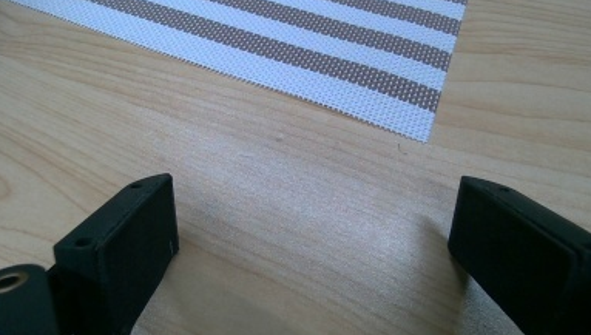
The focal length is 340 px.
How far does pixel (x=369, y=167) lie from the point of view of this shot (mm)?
115 mm.
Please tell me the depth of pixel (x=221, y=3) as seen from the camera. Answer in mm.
154 mm.
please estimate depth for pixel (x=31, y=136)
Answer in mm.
117 mm.
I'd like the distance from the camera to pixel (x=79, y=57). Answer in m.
0.136 m.
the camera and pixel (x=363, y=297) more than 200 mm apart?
No.
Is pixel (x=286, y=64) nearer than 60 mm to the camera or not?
No.
